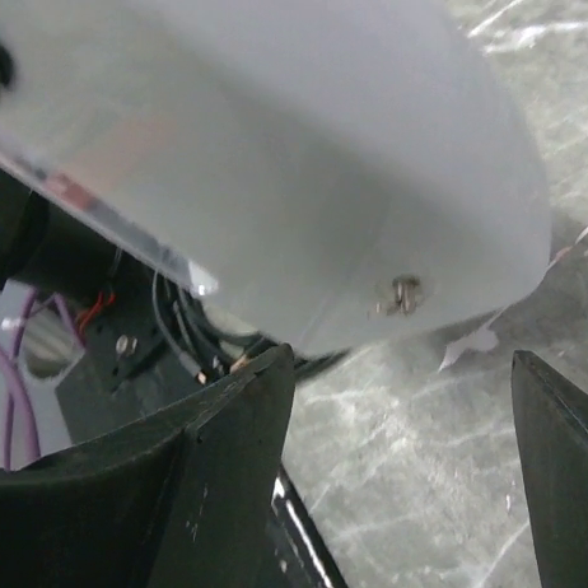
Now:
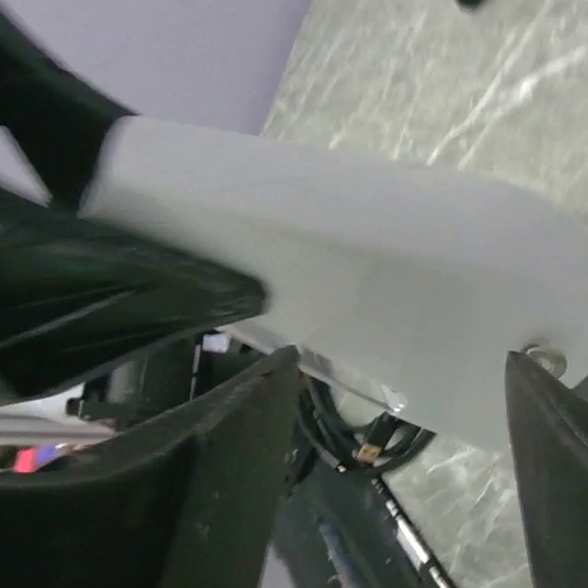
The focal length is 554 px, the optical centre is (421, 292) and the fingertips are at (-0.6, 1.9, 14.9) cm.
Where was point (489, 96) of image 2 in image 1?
[484, 27]
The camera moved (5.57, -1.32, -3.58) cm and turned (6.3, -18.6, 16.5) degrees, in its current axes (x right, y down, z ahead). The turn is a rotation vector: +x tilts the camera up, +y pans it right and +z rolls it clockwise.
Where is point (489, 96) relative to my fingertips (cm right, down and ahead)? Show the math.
Match in image 1: (484, 27)
Lens distortion: small
With the camera's turn undone = (484, 27) rotated by (-6.3, 18.6, -16.5) degrees = (595, 50)
Disparity in x = 595 − 489 = 106 px
Pixels from centre = 595 − 421 = 174 px
Depth = (focal length × move right − pixels from centre × move ahead) ÷ disparity = (554 × 5.57 − 174 × (-3.58)) ÷ 106 = (3085.78 − (-622.92)) ÷ 106 = 3708.7 ÷ 106 = 35.0 cm
Right of the camera = (x − centre x) × depth ÷ focal length = (489 − 421) × 35.0 ÷ 554 = 4.3 cm
Down from the camera = (y − centre y) × depth ÷ focal length = (96 − 292) × 35.0 ÷ 554 = -12.4 cm
Offset = (right, down, depth) − fingertips = (4.3, -12.4, 35.0) − (-0.6, 1.9, 14.9) = (4.9, -14.3, 20.1) cm
Between the fingers? no
